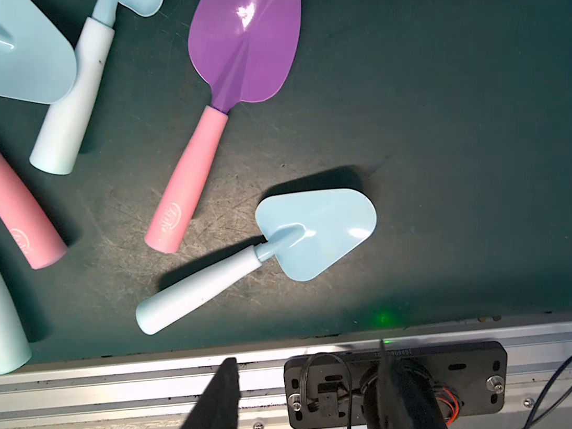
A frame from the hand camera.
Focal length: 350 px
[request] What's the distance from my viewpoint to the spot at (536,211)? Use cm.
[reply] Roughly 28.0 centimetres
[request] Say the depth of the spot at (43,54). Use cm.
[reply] Roughly 23.4 centimetres
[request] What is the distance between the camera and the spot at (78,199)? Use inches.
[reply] Roughly 11.3 inches
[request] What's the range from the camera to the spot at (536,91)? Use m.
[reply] Roughly 0.248 metres
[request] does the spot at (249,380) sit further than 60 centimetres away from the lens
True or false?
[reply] False
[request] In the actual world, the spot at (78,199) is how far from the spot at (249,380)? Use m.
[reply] Roughly 0.209 metres
